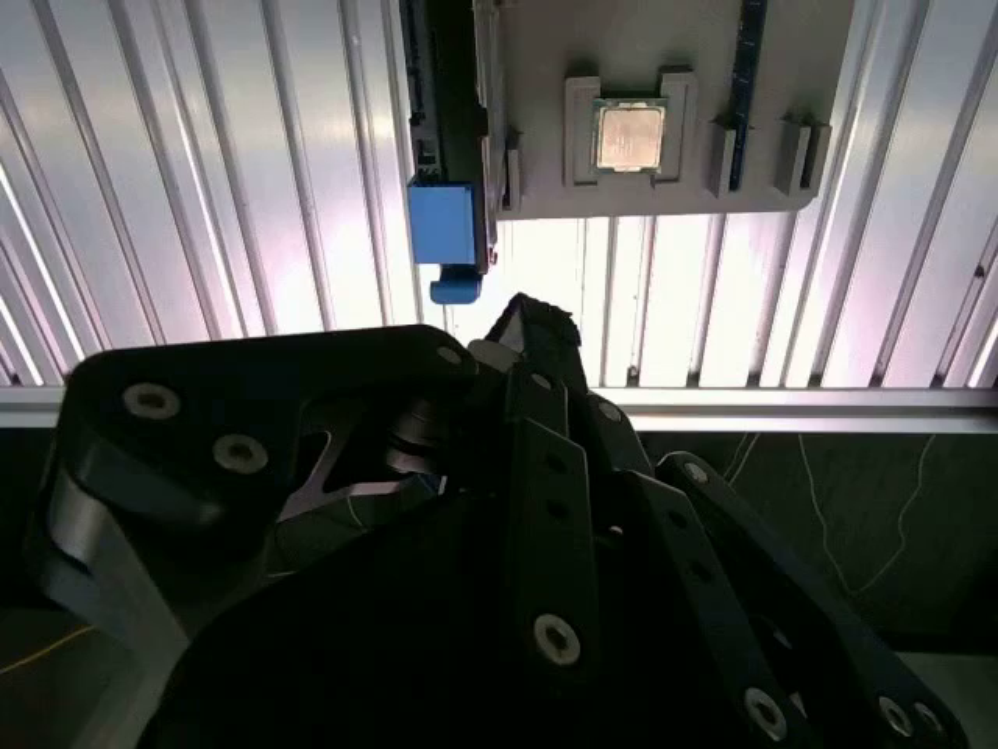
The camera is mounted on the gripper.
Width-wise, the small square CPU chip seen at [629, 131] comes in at 3.5 centimetres.
